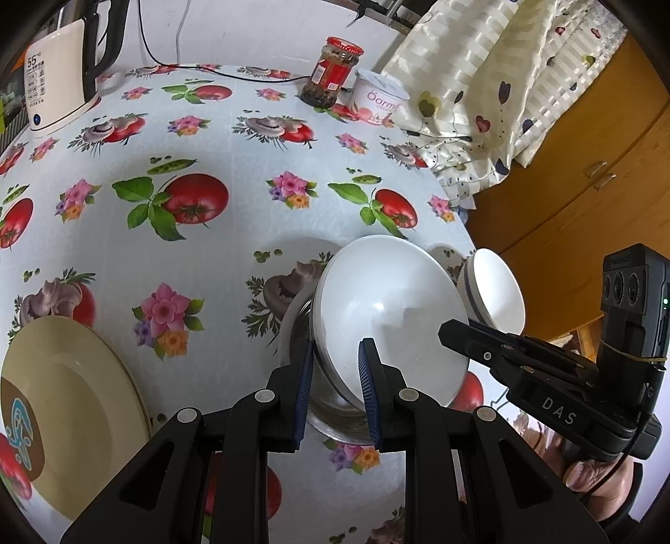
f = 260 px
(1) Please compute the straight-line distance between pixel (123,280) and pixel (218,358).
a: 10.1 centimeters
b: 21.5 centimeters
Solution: a
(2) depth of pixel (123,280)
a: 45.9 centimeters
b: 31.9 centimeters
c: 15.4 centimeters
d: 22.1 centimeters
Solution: c
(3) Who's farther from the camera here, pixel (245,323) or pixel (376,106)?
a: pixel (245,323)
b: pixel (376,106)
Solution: b
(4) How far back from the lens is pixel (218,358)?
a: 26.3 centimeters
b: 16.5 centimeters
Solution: b
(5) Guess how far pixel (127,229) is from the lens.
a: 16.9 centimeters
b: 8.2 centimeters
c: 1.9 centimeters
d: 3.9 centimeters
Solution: a
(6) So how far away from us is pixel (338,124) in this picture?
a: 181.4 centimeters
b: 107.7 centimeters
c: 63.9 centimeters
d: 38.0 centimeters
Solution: d
